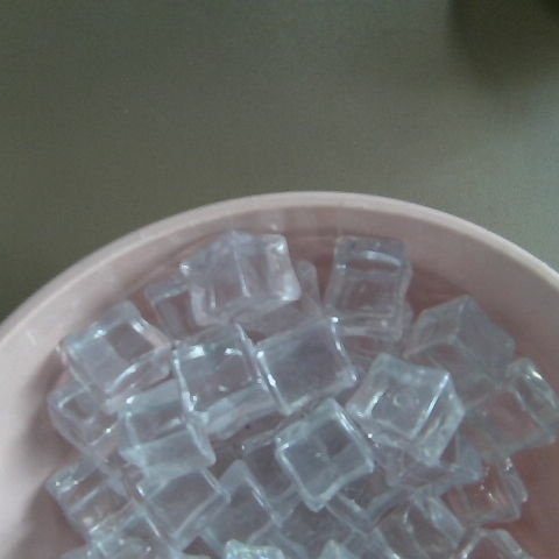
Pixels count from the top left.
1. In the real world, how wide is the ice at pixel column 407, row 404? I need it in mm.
I'd put it at 30 mm.
